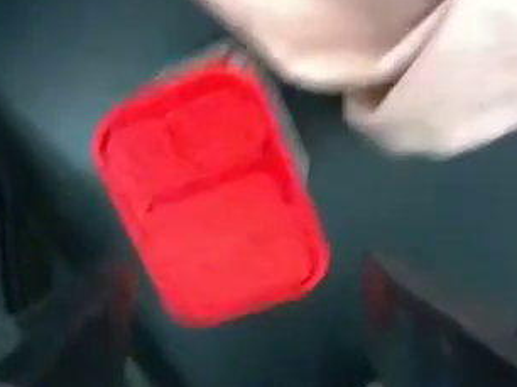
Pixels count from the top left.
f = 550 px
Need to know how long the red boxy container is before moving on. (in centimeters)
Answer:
6.9cm
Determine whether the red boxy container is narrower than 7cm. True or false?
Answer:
True
